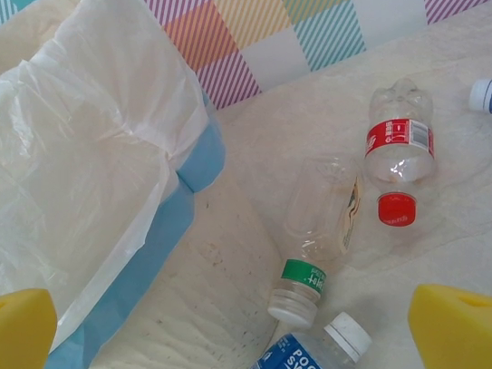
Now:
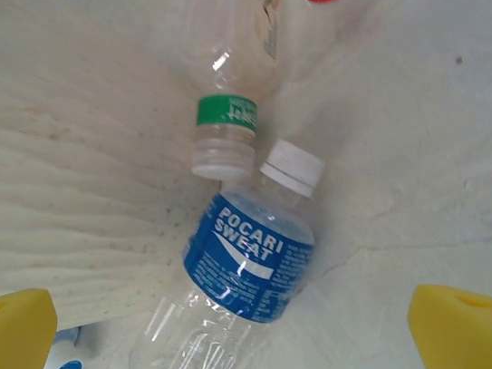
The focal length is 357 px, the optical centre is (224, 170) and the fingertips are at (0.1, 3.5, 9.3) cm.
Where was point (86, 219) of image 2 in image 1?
[205, 323]
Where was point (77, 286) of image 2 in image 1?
[172, 368]
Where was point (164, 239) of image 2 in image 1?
[233, 354]
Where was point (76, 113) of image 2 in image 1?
[227, 252]
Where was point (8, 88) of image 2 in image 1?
[208, 230]
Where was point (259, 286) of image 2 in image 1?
out of view
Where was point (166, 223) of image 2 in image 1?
[239, 342]
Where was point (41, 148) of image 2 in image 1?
[207, 269]
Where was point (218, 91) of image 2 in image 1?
[302, 258]
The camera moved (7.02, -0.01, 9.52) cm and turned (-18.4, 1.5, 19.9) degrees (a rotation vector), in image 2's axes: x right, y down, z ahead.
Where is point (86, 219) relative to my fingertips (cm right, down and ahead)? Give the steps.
Same point in image 1: (205, 323)
Lens distortion: small
With the camera's turn undone = (205, 323) rotated by (18.4, -1.5, -19.9) degrees = (228, 201)
Shift in x = 228 - 86 = 142 px
Pixels from centre = 228 - 224 = 4 px
Depth = (focal length · move right - pixels from centre · move ahead) / shift = (357 · 7.02 - 4 · 9.52) / 142 = (2506.14 - 38.08) / 142 = 2468.06 / 142 = 17.4 cm
Right of the camera = (x - centre x) · depth / focal length = (86 - 224) · 17.4 / 357 = -6.7 cm
Down from the camera = (y - centre y) · depth / focal length = (219 - 170) · 17.4 / 357 = 2.4 cm
From the fingertips = (right, down, depth) - fingertips = (-6.7, 2.4, 17.4) - (0.1, 3.5, 9.3) = (-6.8, -1.1, 8.1) cm
Between the fingers? no
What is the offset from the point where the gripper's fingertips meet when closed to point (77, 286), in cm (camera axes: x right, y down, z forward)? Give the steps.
Same point in image 1: (172, 368)
Lens distortion: small
With the camera's turn undone = (172, 368) rotated by (18.4, -1.5, -19.9) degrees = (213, 245)
Shift in x = 213 - 77 = 136 px
Pixels from centre = 213 - 224 = -11 px
Depth = (focal length · move right - pixels from centre · move ahead) / shift = (357 · 7.02 - (-11) · 9.52) / 136 = (2506.14 - (-104.72)) / 136 = 2610.86 / 136 = 19.2 cm
Right of the camera = (x - centre x) · depth / focal length = (77 - 224) · 19.2 / 357 = -7.9 cm
Down from the camera = (y - centre y) · depth / focal length = (286 - 170) · 19.2 / 357 = 6.2 cm
From the fingertips = (right, down, depth) - fingertips = (-7.9, 6.2, 19.2) - (0.1, 3.5, 9.3) = (-8.0, 2.7, 9.9) cm
Between the fingers? no
